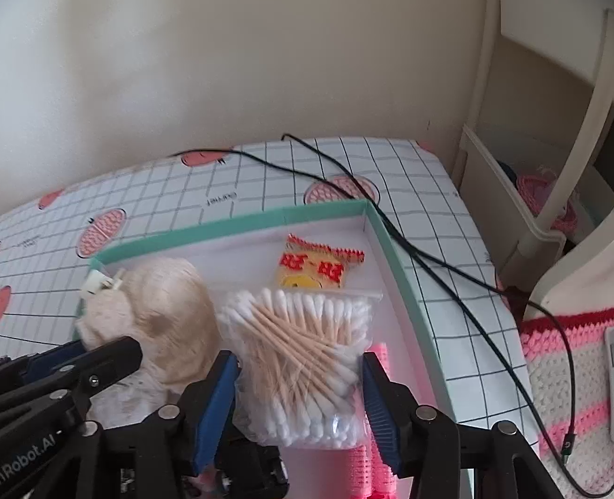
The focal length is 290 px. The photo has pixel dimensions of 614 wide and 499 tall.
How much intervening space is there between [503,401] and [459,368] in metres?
0.042

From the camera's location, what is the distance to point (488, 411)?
135 mm

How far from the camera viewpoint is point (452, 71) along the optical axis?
30.1 centimetres

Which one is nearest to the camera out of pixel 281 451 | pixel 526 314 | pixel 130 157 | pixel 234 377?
pixel 234 377

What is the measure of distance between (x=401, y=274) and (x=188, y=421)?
14.5 cm

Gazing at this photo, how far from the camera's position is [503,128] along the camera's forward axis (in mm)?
330

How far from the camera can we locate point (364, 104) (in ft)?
1.164

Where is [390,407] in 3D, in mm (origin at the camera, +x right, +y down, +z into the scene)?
(27, 48, 77)

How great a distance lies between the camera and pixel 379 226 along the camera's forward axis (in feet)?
0.649

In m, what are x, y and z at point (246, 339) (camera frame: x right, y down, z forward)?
(-0.026, 0.038, 0.116)

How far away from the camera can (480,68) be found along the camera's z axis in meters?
0.272

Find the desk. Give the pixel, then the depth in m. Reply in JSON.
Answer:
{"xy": [444, 251], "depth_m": 0.216}

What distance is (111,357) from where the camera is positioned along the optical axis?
0.319ft

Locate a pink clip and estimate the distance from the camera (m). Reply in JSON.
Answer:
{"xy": [371, 480], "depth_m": 0.100}

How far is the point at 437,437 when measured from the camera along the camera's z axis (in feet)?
0.194

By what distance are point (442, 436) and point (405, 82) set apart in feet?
1.298

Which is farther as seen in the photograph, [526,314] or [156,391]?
[526,314]

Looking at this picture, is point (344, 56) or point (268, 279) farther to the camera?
point (344, 56)

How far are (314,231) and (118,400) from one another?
176mm
